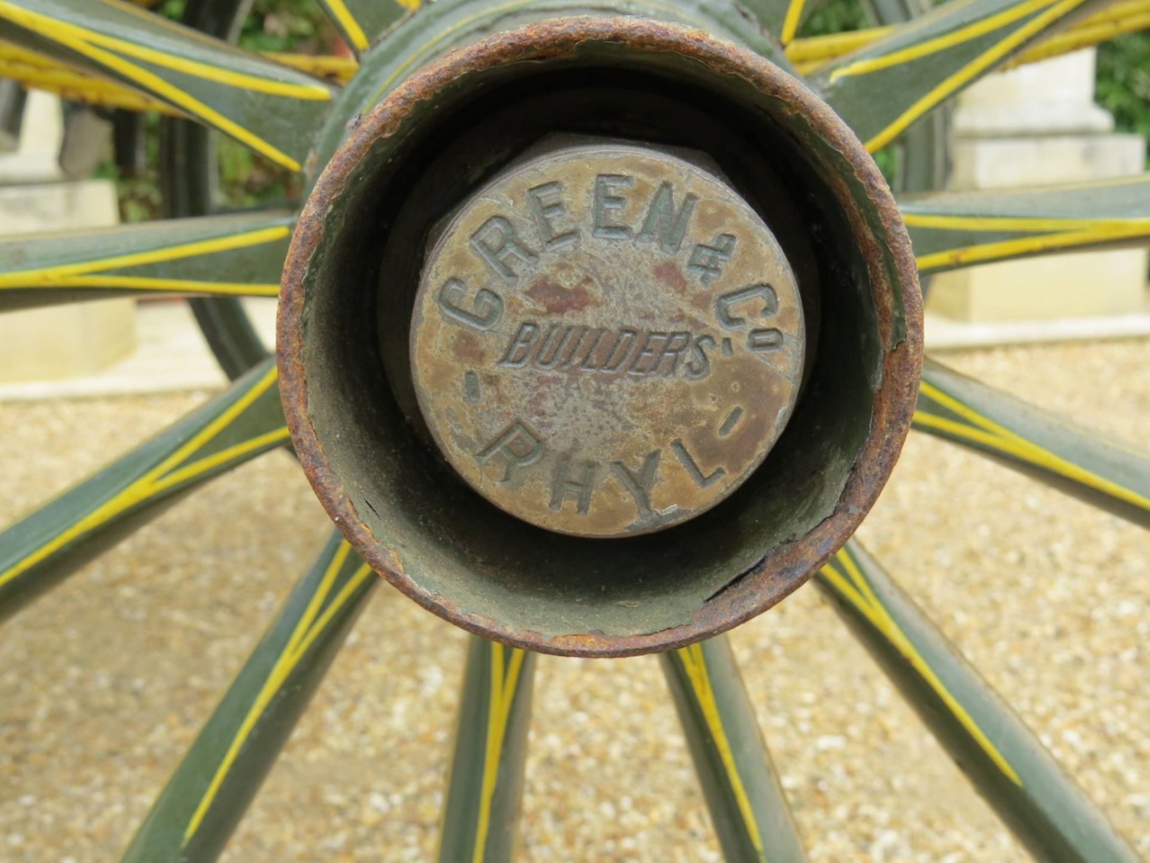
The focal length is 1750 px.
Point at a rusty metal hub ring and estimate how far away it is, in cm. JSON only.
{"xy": [495, 543], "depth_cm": 42.2}
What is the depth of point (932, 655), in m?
0.47
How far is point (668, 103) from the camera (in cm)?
41.6
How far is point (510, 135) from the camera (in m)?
0.41
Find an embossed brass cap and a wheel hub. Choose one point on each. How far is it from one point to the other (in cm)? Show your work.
Embossed brass cap: at (607, 338), depth ≈ 37.8 cm
Wheel hub: at (601, 344), depth ≈ 37.9 cm
Gap in the image plane ≈ 0.2 cm
Depth gap = 37.9 - 37.8 = 0.1 cm
Straight-line distance = √(gap in the image plane² + depth gap²) = √(0.2² + 0.1²) = 0.2 cm
